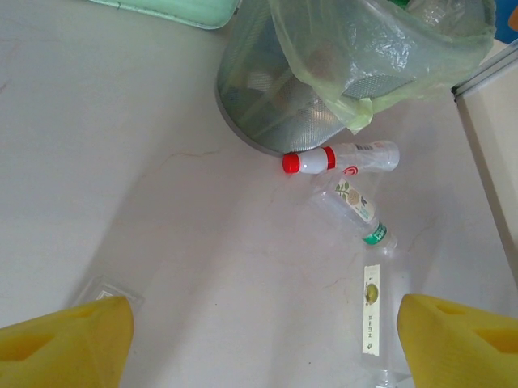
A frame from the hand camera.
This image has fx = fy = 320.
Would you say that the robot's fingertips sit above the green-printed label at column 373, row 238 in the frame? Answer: no
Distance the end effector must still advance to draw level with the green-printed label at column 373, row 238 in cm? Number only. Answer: 34.6
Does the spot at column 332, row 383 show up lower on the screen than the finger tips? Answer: yes
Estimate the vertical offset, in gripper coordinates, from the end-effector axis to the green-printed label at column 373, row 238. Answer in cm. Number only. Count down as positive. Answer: +20.5
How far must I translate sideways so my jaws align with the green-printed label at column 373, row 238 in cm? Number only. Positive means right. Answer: +17.3
